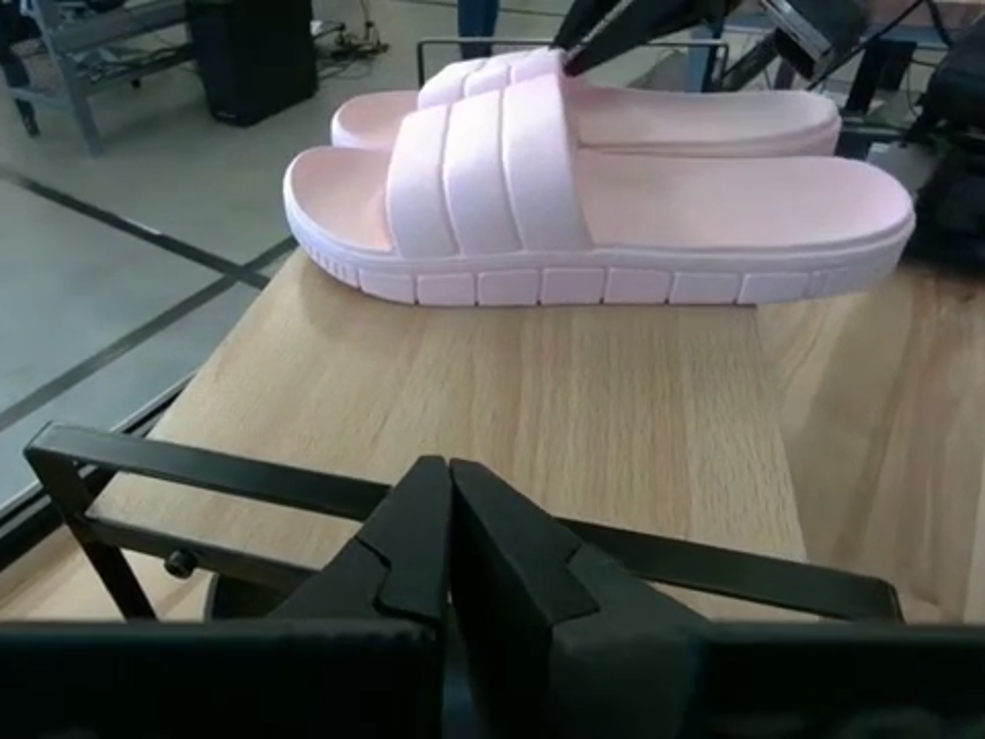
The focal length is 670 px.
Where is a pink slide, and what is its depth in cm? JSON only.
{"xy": [485, 216], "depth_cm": 24.3}
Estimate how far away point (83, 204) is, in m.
2.734
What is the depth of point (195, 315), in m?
2.097
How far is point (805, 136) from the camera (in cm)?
29.6
